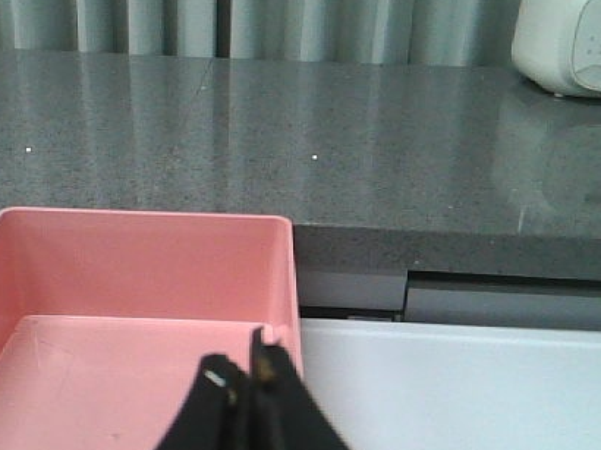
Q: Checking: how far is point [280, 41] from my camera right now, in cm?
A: 121 centimeters
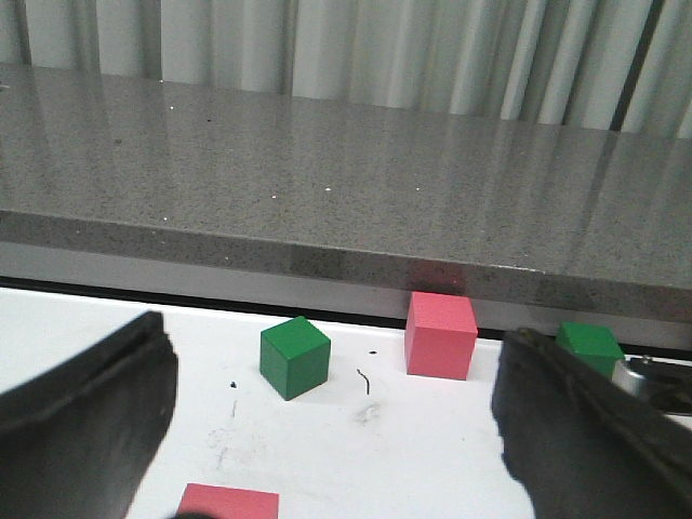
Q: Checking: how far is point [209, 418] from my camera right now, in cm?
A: 46 centimeters
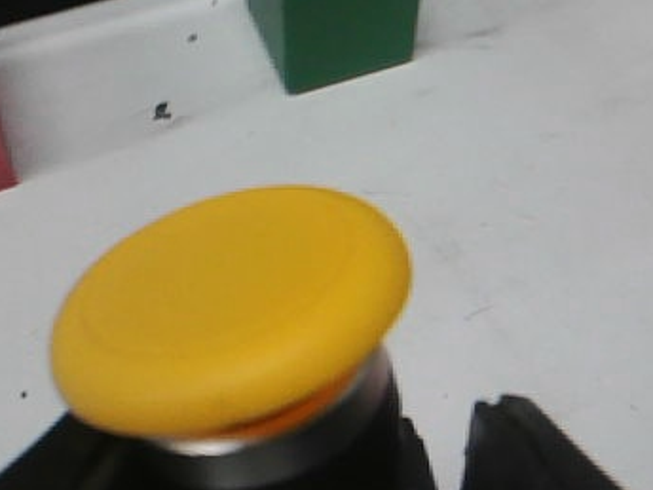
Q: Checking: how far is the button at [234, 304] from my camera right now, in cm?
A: 10 centimeters
